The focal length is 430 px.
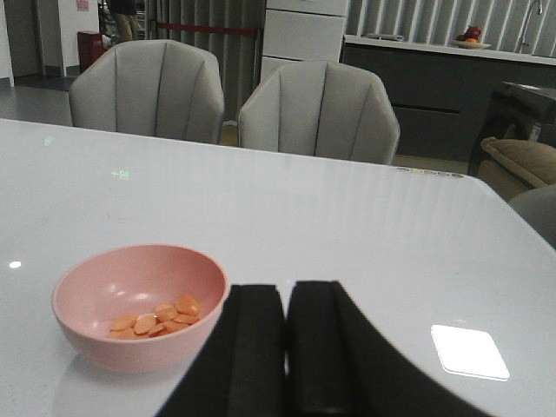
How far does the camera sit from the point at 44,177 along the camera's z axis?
2.220 ft

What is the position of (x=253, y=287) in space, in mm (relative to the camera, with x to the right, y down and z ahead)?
(-6, 23, 110)

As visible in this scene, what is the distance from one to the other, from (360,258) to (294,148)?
33.00 inches

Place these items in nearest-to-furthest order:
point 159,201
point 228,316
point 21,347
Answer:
point 228,316 < point 21,347 < point 159,201

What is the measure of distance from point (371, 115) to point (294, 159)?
1.523 ft

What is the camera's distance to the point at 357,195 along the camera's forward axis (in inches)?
28.91

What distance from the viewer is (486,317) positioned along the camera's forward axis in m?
0.454

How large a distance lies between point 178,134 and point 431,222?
942 mm

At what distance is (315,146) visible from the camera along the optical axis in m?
1.354

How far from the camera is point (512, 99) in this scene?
188.5 centimetres

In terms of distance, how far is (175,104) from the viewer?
1.373 meters

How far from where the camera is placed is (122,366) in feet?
1.014

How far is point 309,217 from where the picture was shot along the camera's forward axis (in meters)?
0.635

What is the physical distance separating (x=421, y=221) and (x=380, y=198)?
0.089 meters

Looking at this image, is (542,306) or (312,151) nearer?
(542,306)

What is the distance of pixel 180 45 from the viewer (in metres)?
1.402

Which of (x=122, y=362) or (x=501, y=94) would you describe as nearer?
(x=122, y=362)

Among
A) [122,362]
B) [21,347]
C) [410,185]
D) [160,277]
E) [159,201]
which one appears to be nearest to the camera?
[122,362]

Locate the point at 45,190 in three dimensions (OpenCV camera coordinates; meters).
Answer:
(-0.337, -0.011, 0.633)

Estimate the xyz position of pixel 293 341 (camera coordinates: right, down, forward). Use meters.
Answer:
(0.004, 0.031, 0.093)

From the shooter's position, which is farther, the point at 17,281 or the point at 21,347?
the point at 17,281

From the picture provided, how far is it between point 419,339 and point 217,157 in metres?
0.554

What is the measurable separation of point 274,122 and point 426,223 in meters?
0.740
